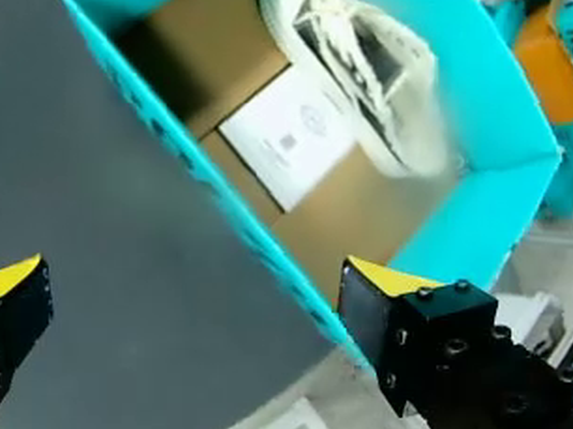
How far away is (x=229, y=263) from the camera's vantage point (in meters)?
0.404

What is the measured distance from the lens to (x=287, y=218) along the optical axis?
416mm

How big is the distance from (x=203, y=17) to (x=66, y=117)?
17.6 cm

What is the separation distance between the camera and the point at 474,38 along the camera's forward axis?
0.329 m

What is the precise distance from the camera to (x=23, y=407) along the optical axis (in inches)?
13.82

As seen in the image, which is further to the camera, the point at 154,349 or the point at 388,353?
the point at 154,349

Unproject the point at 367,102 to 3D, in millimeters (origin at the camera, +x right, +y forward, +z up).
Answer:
(77, 350, 99)

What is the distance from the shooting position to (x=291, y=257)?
0.422 m

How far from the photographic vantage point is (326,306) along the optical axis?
271 mm

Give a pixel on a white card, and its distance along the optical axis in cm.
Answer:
(294, 133), 41.0 cm

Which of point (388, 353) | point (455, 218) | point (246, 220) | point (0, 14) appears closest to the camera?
point (388, 353)

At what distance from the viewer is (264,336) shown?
16.77 inches

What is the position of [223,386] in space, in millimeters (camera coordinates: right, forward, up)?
(-60, 419, -199)

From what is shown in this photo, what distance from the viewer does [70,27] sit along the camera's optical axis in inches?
12.88

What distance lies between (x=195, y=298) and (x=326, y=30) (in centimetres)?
29.3

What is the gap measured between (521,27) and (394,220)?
1.283 metres

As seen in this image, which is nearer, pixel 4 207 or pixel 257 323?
pixel 4 207

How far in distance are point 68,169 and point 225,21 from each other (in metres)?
0.224
